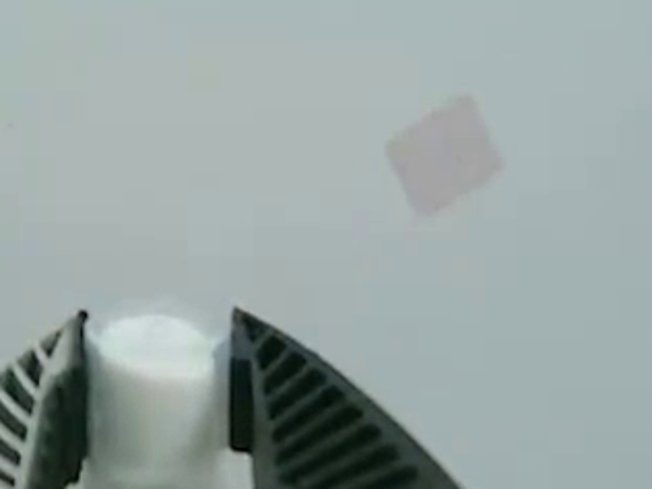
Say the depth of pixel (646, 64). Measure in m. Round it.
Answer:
0.59 m
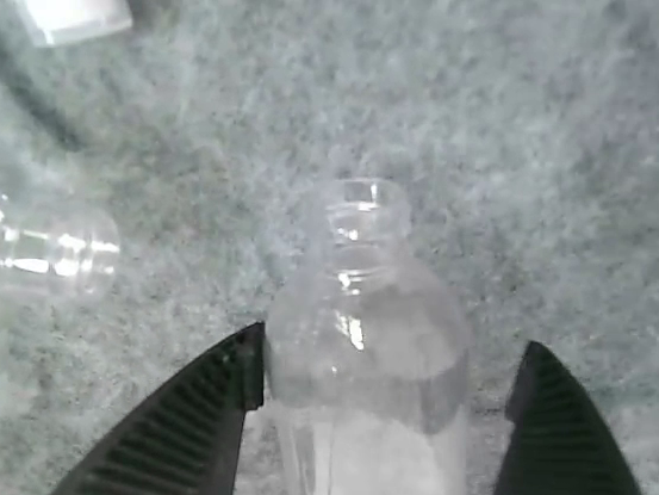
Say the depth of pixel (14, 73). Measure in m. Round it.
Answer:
0.11 m
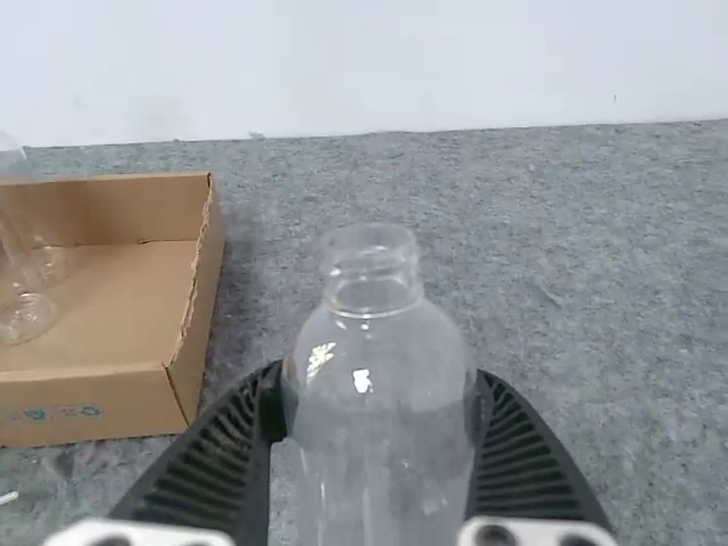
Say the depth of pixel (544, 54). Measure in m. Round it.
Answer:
0.41 m
